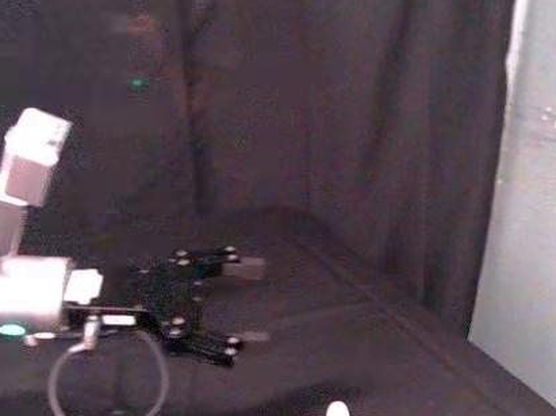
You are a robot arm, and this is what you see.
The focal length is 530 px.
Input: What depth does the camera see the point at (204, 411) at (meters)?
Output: 0.453
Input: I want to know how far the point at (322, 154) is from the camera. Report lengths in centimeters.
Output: 89.1
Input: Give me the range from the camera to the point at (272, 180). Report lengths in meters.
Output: 0.900
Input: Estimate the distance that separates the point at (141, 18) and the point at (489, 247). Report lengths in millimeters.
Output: 668
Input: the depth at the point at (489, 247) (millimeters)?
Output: 916
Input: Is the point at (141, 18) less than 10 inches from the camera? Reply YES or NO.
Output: NO
